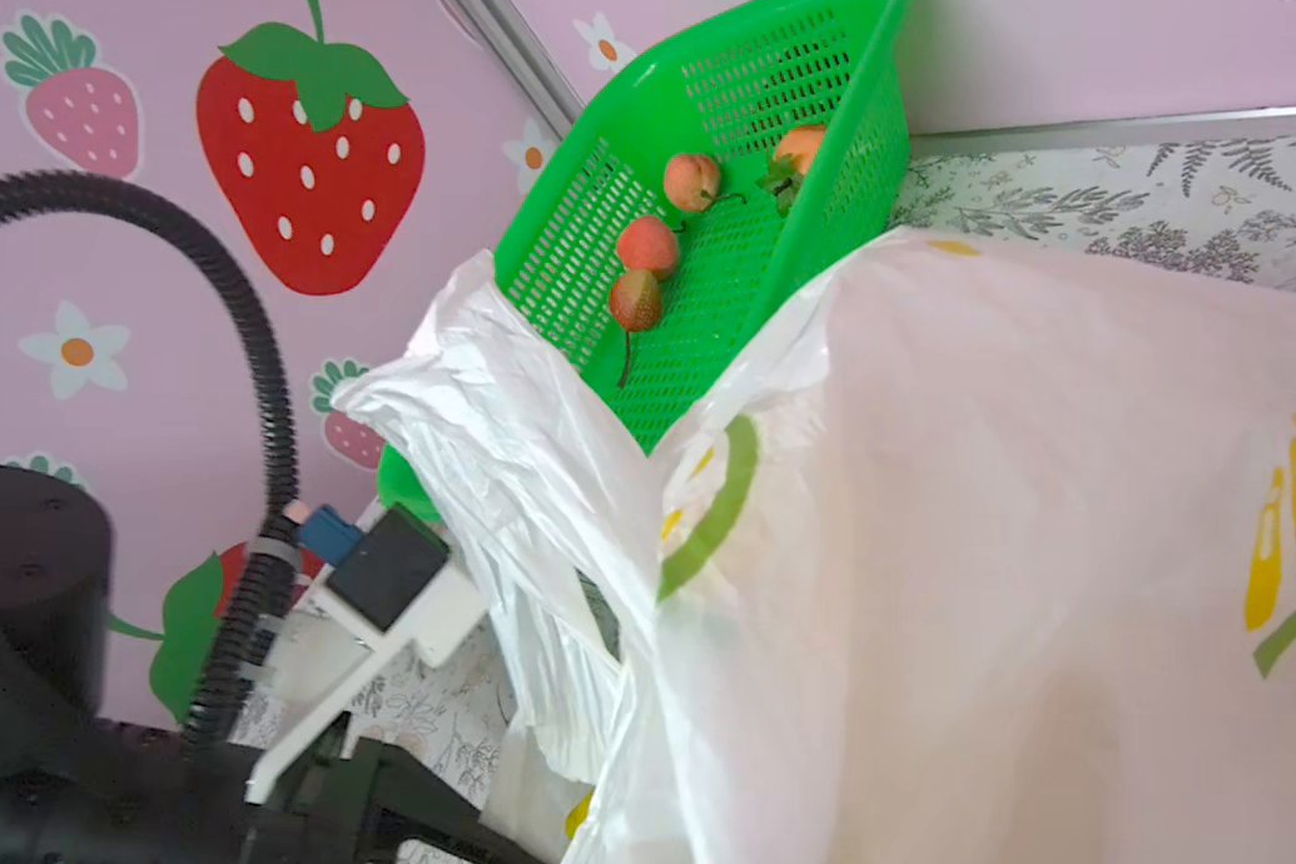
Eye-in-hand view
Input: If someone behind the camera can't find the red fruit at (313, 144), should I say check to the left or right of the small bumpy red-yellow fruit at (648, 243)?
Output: left
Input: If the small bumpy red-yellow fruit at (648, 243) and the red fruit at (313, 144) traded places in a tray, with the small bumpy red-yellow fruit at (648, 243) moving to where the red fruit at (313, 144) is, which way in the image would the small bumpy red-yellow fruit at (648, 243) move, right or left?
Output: left
